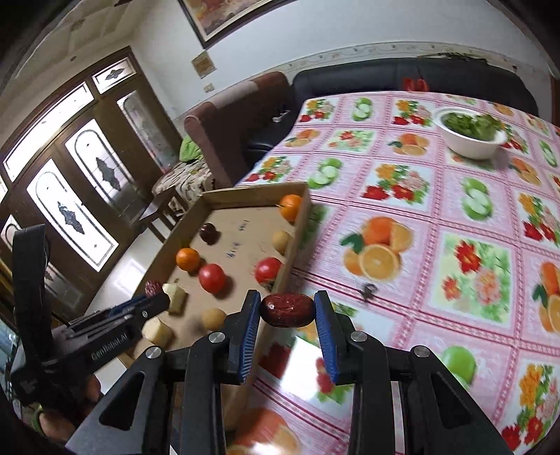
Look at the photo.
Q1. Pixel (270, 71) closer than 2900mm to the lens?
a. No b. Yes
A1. b.

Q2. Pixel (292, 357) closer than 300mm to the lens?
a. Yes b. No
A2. a.

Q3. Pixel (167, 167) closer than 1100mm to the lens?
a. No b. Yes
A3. a.

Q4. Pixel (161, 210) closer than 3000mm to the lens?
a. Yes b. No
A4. a.

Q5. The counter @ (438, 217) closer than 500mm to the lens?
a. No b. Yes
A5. b.

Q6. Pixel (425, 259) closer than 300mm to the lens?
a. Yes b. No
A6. a.

